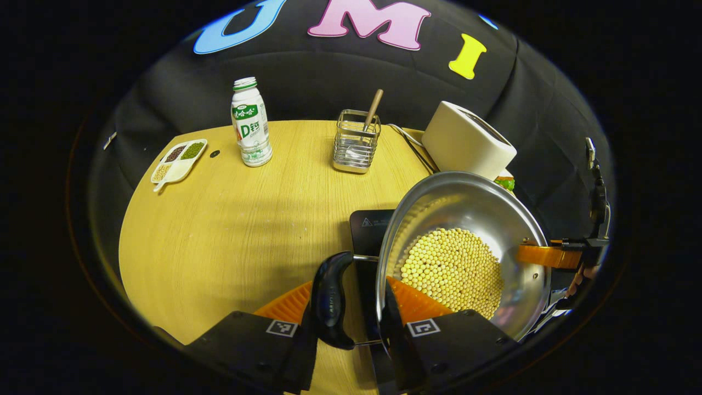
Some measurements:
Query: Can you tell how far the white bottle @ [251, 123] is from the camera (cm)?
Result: About 24 centimeters.
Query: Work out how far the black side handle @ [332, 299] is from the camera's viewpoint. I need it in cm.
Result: About 9 centimeters.
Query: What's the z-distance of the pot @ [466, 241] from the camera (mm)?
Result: About 214 millimeters.
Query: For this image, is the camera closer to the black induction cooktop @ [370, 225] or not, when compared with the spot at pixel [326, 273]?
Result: No.
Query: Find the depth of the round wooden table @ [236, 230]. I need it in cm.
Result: About 23 centimeters.
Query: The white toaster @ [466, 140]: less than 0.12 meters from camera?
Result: No.
